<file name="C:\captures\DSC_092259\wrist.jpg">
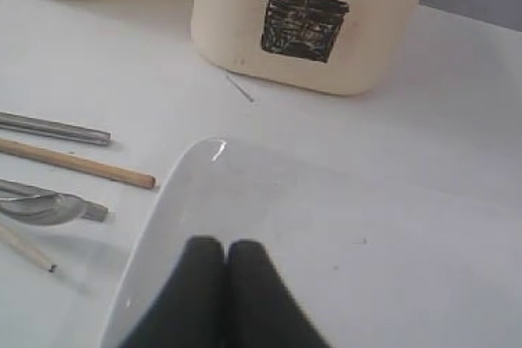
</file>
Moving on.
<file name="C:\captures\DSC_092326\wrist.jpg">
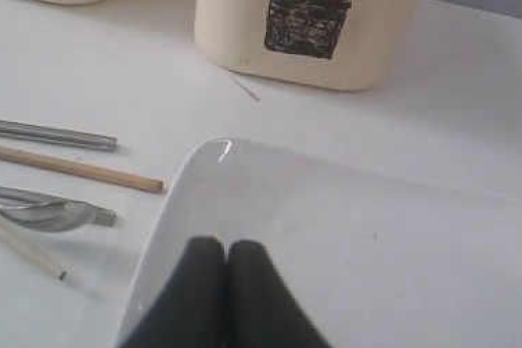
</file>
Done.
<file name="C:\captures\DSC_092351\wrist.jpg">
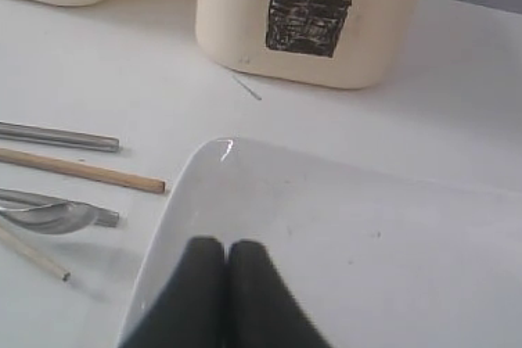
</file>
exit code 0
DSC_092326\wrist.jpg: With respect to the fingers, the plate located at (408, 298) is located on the right.
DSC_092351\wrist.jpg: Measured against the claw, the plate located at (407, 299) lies right.
